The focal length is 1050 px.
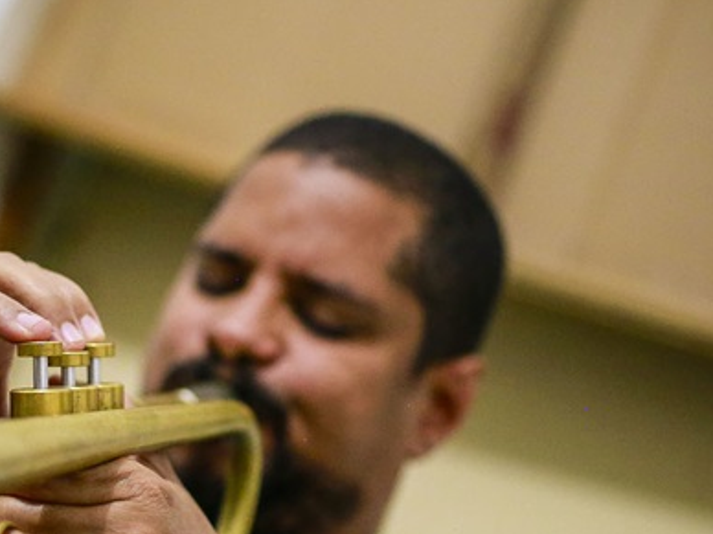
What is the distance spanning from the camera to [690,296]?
1.29 metres

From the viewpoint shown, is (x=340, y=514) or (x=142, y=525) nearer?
(x=142, y=525)

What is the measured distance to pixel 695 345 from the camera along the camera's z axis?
129cm

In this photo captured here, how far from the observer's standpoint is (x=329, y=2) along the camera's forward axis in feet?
4.99

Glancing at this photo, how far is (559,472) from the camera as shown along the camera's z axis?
3.84ft

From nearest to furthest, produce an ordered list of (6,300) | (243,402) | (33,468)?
1. (33,468)
2. (6,300)
3. (243,402)

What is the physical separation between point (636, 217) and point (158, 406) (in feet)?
2.69

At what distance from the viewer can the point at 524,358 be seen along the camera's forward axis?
4.16ft

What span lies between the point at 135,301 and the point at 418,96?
0.46 metres

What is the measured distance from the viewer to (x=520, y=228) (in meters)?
1.40

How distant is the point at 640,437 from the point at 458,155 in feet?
1.43

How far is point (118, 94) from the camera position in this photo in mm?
1539

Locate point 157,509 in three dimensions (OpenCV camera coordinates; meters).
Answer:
(-0.10, 0.13, 0.53)

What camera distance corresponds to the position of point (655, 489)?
3.90 ft

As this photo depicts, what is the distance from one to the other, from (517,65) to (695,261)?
13.6 inches

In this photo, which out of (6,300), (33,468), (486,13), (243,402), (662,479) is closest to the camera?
(33,468)

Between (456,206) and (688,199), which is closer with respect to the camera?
(456,206)

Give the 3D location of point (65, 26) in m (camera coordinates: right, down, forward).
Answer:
(-0.45, -0.37, 1.63)

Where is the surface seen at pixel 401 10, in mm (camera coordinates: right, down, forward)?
(51, -341, 1502)

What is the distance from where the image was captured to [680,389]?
129 centimetres

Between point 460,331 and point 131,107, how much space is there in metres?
0.78

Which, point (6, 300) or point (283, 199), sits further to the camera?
point (283, 199)

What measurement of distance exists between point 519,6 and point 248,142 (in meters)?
0.39
